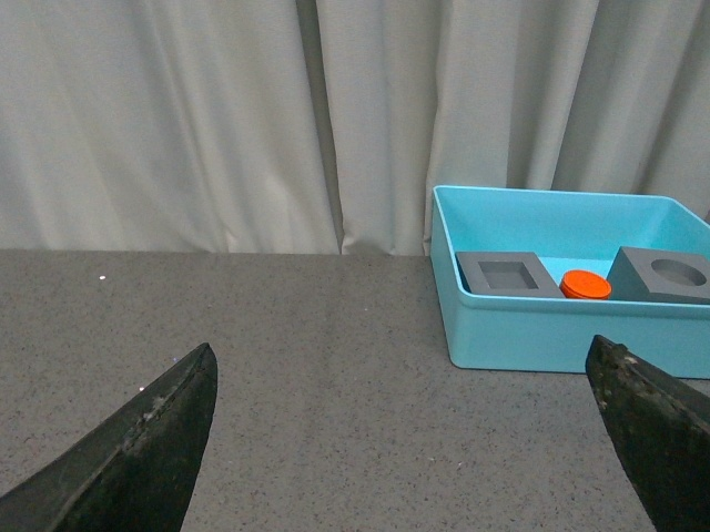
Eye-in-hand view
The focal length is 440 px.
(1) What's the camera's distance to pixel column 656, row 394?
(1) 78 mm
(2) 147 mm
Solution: (1)
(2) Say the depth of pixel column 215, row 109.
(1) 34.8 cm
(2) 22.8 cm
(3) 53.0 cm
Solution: (3)
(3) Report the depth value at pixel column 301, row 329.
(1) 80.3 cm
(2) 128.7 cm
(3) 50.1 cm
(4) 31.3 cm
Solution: (3)
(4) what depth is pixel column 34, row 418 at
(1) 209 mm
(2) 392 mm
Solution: (2)
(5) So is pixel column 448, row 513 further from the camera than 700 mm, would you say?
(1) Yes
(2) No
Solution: (2)
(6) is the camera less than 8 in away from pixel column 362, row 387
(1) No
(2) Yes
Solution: (1)
